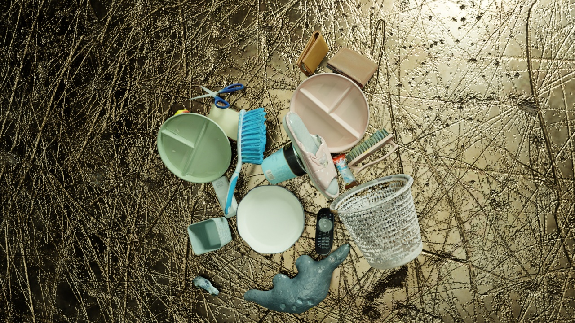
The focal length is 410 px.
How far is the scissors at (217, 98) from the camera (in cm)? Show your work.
Edges: (190, 98), (244, 86)
True size parallel to the image plane ~ 16.7 cm
Size in pixels = sqrt((244 - 190)**2 + (98 - 86)**2) = 55 px
Distance from the camera = focal length * true size / size in pixels = 410 * 16.7 / 55 = 124.5 cm
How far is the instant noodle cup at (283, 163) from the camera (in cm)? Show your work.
Edges: (264, 174), (299, 157)
True size parallel to the image plane ~ 11.3 cm
Size in pixels = sqrt((299 - 264)**2 + (174 - 157)**2) = 39 px
Distance from the camera = focal length * true size / size in pixels = 410 * 11.3 / 39 = 118.8 cm
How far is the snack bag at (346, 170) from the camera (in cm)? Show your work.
Edges: (338, 155), (352, 187)
True size parallel to the image plane ~ 10.1 cm
Size in pixels = sqrt((352 - 338)**2 + (187 - 155)**2) = 35 px
Distance from the camera = focal length * true size / size in pixels = 410 * 10.1 / 35 = 118.3 cm
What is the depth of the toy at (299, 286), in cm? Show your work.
Edges: (258, 304), (349, 244)
True size parallel to the image plane ~ 31.2 cm
Size in pixels = sqrt((349 - 258)**2 + (304 - 244)**2) = 109 px
Distance from the camera = focal length * true size / size in pixels = 410 * 31.2 / 109 = 117.4 cm
